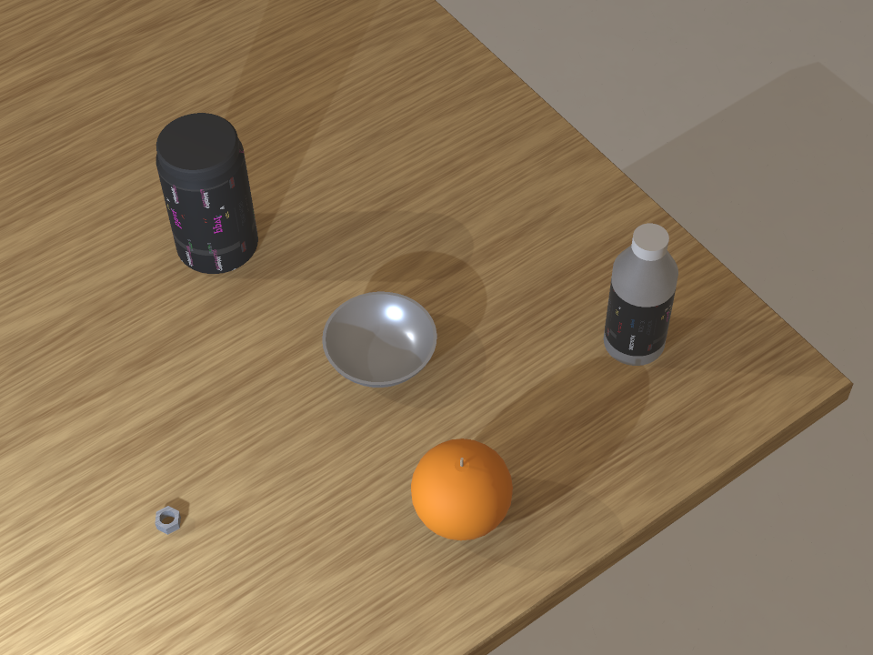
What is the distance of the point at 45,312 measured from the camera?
1416 mm

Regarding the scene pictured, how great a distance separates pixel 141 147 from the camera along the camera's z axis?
1.54 m

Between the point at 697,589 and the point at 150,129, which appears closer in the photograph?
the point at 150,129

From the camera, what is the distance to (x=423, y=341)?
1374mm

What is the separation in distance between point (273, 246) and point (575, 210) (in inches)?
11.60

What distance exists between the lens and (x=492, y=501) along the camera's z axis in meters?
1.22

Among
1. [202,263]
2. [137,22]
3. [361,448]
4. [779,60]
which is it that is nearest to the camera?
[361,448]

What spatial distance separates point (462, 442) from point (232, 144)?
338mm

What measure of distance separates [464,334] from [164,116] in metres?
0.41

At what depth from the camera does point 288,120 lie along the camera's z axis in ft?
5.10

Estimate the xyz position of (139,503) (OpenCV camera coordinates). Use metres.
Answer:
(-0.253, 0.150, 1.296)

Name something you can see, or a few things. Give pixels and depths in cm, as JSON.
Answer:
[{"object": "jar", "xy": [206, 193], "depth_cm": 134.0}, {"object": "bottle", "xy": [641, 297], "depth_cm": 129.2}]

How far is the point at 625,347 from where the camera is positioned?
1354mm

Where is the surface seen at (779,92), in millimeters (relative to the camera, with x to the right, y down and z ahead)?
(555, -380, 2458)

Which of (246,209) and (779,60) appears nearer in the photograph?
(246,209)

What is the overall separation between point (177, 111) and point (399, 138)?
0.763 ft

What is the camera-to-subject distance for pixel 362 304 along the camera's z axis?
1388 millimetres

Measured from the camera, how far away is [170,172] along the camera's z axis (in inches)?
52.43
